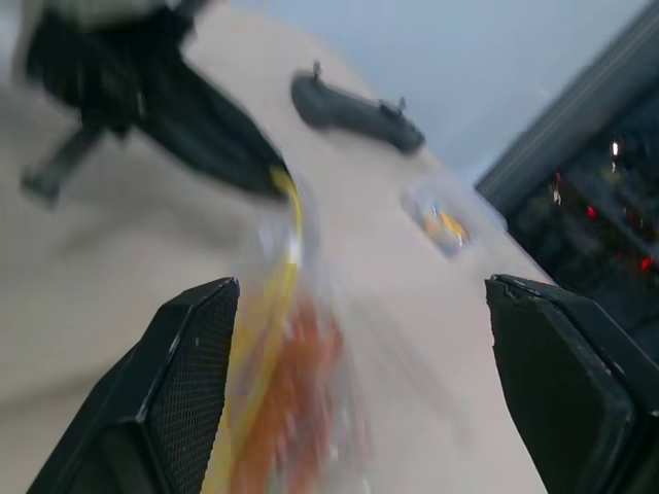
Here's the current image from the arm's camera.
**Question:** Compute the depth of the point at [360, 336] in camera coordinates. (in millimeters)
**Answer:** The camera is 298 millimeters from the point at [360, 336].

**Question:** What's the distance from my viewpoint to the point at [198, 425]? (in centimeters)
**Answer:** 7.3 centimeters, roughly.

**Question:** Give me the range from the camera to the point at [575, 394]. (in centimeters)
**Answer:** It's 6.4 centimeters away.

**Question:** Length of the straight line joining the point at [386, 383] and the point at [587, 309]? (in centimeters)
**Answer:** It's about 22.3 centimeters.

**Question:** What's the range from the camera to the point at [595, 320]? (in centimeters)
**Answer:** 6.8 centimeters.

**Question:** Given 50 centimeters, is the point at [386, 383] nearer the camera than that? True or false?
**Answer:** True.

